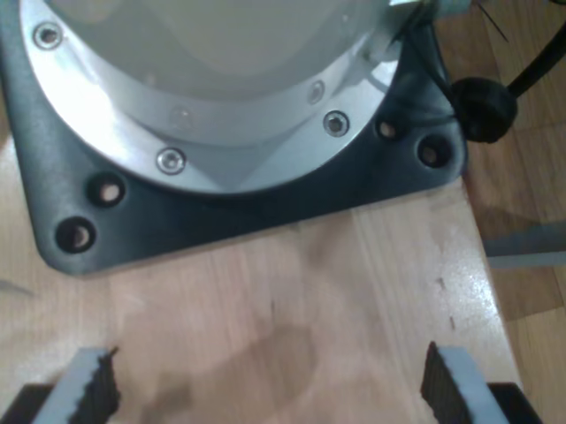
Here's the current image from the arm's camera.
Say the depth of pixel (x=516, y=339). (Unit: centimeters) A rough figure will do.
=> ~98 centimeters
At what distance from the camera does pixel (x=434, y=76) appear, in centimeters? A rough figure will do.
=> ~18 centimeters
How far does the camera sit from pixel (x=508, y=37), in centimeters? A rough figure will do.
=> ~105 centimeters
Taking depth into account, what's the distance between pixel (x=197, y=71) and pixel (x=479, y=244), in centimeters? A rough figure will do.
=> ~14 centimeters
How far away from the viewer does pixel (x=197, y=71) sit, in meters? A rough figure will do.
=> ~0.09 meters
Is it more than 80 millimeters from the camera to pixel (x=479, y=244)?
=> yes
